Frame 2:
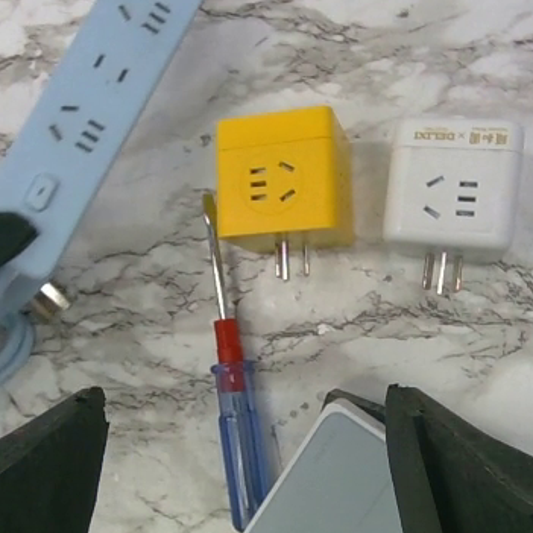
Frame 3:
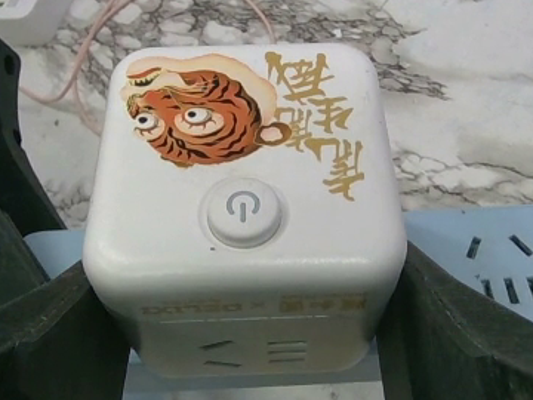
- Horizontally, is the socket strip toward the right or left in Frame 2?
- left
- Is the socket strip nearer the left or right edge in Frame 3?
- right
